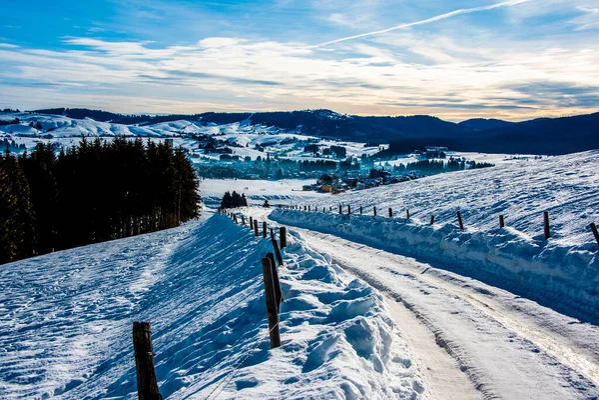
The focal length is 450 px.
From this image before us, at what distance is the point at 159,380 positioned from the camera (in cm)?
909

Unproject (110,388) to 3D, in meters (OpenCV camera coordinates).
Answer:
(-4.34, 4.31, 10.23)

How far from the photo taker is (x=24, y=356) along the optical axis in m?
14.4

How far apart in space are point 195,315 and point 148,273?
44.8 feet

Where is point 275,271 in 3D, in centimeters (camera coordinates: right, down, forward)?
(-47, 136, 851)

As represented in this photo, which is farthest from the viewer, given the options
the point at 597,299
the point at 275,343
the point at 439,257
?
the point at 439,257

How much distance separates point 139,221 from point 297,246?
140 feet

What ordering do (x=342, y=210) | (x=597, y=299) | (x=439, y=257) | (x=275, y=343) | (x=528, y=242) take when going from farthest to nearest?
(x=342, y=210) > (x=439, y=257) > (x=528, y=242) > (x=597, y=299) > (x=275, y=343)

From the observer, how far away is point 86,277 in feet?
88.3

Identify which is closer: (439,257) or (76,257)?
(439,257)

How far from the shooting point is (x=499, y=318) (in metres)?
9.93

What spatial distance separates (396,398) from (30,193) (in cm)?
4692

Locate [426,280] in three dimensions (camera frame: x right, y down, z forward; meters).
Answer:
(4.05, 2.56, 14.21)

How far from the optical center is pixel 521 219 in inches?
925

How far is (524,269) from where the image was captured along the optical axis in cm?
1384

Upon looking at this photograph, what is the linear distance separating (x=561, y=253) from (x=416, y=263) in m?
5.33

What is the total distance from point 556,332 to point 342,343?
4834 mm

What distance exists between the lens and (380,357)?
24.4 ft

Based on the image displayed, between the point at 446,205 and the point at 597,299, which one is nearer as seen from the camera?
the point at 597,299

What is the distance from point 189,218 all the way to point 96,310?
44941 mm

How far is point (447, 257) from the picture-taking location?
59.5 ft

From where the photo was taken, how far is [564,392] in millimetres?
6473

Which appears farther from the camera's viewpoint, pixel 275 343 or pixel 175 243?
pixel 175 243
